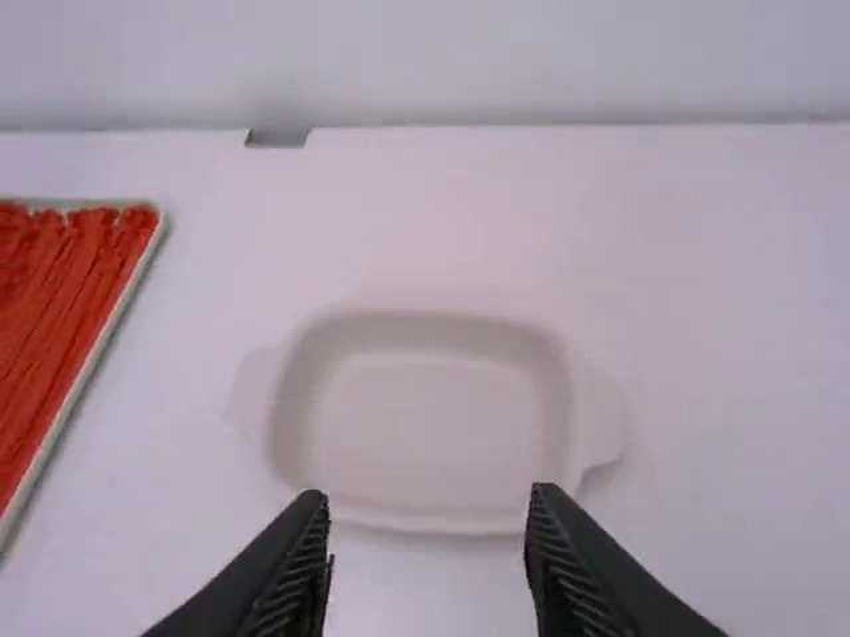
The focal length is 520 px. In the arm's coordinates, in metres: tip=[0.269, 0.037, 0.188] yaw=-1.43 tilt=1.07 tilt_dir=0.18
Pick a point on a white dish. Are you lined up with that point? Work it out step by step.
White dish: pixel (426, 418)
Where the gripper would land if lowered vertically: (464, 629)
Gap right in the picture ~ -0.020 m
Gap up in the picture ~ 0.123 m
Picture right, in the arm's axes = (cos(yaw), sin(yaw)) = (cos(-1.43), sin(-1.43)) = (0.140, -0.990)
Picture up, in the arm's axes = (-sin(yaw), cos(yaw)) = (0.990, 0.140)
Move = gap right * picture right + gap up * picture up = -0.020 * (0.140, -0.990) + 0.123 * (0.990, 0.140) = (0.119, 0.037) m
New position = tip + move = (0.269, 0.037) + (0.119, 0.037) = (0.388, 0.074) m
Length of the move = sqrt(0.119**2 + 0.037**2) = 0.125 m
Lined up (within 0.02 m)? 0.125 >= 0.02, so no
